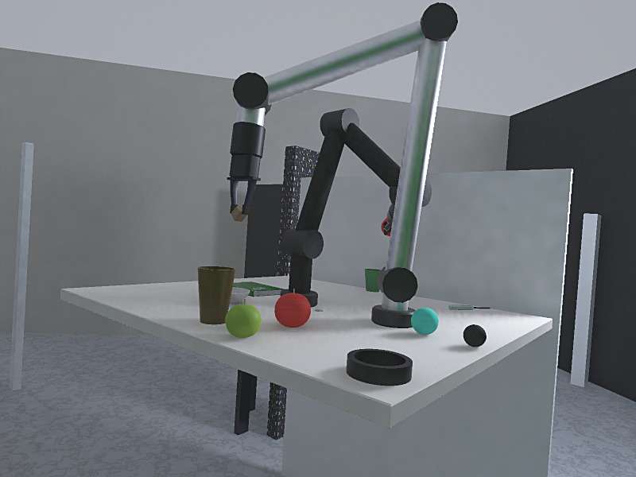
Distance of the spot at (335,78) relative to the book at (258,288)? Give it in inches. 25.3 in.
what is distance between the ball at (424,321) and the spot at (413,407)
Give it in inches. 13.2 in.
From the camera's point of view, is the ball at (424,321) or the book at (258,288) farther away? The book.
